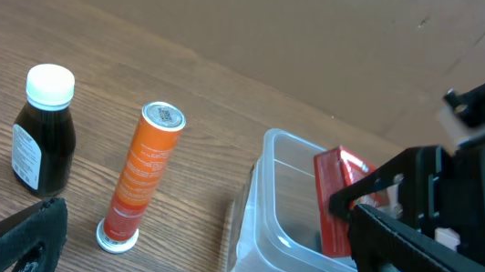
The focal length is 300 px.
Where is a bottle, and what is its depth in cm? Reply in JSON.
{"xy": [45, 137], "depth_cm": 21.5}
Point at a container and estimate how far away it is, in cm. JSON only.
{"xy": [275, 238], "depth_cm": 19.9}
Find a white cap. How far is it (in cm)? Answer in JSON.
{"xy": [51, 78], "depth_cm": 20.5}
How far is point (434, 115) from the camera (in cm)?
59.1
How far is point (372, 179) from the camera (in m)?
0.21
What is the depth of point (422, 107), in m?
0.59
